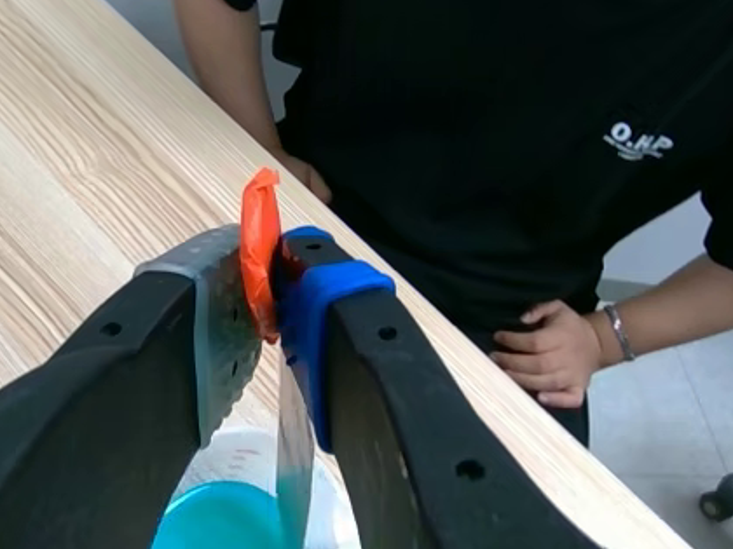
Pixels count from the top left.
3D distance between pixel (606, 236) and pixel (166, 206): 394 millimetres
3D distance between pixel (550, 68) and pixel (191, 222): 288 millimetres
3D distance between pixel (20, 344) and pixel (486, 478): 388 millimetres
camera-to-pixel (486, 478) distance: 67 millimetres
